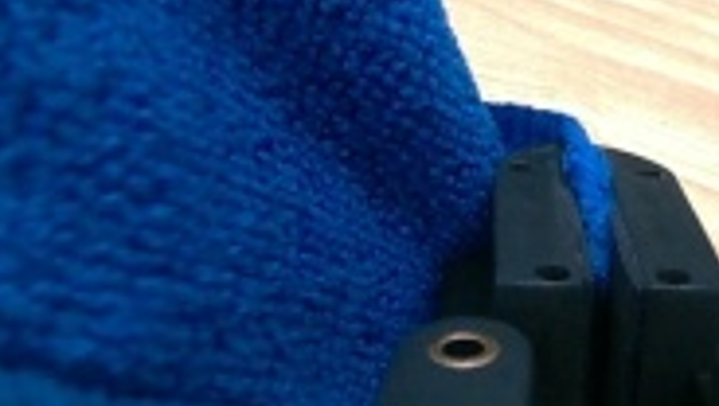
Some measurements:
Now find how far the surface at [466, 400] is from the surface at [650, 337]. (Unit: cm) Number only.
2.1
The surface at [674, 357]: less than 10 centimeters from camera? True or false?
True
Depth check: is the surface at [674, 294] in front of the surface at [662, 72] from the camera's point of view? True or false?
True
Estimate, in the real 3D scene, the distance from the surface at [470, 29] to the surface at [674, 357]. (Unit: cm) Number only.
17.7
